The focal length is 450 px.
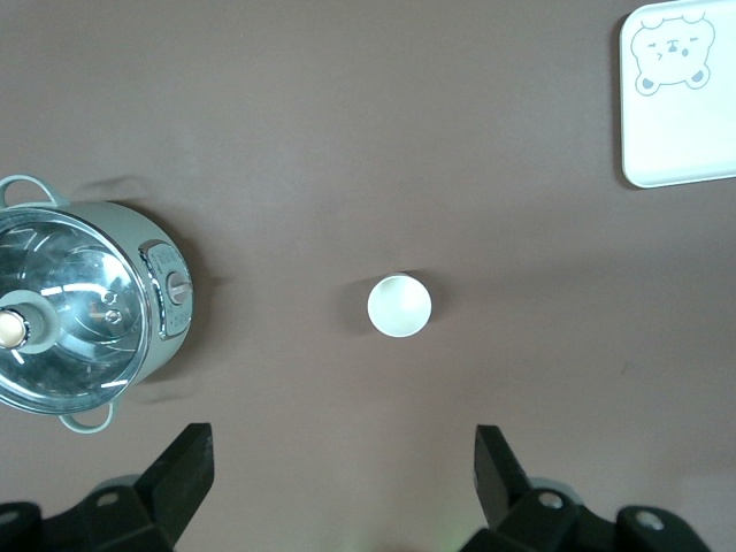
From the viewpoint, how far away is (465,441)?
2.168 feet

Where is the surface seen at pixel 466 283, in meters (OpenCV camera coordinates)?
(0.131, 0.003, 0.619)

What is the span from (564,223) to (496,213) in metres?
0.094

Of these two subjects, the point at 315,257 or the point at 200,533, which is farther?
the point at 200,533

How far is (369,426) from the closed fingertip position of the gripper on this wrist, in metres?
0.518

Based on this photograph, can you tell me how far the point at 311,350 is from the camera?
641 millimetres

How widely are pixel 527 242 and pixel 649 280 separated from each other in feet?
0.591

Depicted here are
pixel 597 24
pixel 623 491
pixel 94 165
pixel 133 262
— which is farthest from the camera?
pixel 623 491

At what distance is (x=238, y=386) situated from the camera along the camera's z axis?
653 mm

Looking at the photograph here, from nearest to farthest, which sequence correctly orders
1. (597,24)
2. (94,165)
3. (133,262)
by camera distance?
(133,262) → (597,24) → (94,165)

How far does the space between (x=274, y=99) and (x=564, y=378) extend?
1.830 ft

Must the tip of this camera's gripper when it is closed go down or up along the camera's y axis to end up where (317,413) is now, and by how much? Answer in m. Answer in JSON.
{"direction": "down", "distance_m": 0.133}

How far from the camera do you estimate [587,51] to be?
0.563 m

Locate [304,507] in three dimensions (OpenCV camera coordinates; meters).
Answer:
(-0.104, 0.351, 0.686)

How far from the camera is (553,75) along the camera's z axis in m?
0.569

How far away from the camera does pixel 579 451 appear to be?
0.660 meters

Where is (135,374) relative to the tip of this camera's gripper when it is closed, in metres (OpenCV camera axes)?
(-0.264, 0.046, 0.349)

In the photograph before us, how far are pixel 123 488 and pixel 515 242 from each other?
0.570 m

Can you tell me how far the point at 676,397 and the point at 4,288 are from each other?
90.5 centimetres

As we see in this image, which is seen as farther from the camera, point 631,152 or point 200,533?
point 200,533

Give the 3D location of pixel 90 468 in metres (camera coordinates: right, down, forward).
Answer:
(-0.434, 0.289, 0.681)

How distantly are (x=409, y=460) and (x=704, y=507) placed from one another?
453mm

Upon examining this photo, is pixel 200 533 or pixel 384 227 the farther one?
pixel 200 533

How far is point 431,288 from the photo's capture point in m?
0.622

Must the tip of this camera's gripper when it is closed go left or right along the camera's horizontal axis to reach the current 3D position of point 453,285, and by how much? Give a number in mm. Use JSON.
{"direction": "right", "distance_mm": 124}

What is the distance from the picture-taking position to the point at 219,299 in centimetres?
63.0

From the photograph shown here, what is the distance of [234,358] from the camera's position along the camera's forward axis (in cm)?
64.5
